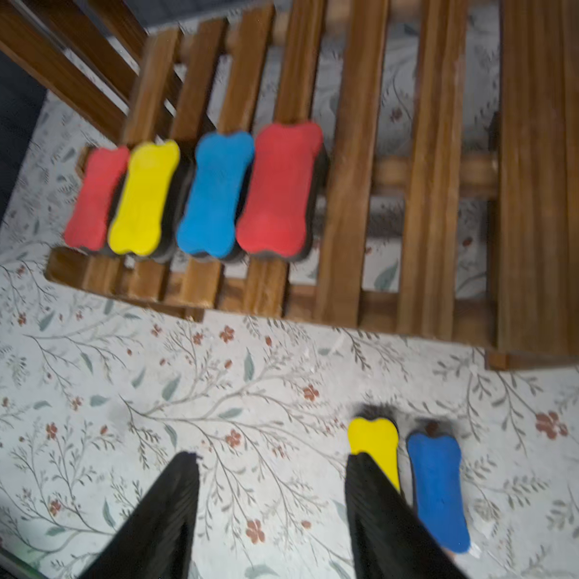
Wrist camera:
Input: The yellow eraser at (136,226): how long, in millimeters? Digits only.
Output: 68
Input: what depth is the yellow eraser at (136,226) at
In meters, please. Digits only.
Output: 0.202
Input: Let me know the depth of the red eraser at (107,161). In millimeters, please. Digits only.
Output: 224
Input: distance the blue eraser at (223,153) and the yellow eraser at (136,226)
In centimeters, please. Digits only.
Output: 6.8
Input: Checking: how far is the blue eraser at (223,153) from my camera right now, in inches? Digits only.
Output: 7.6
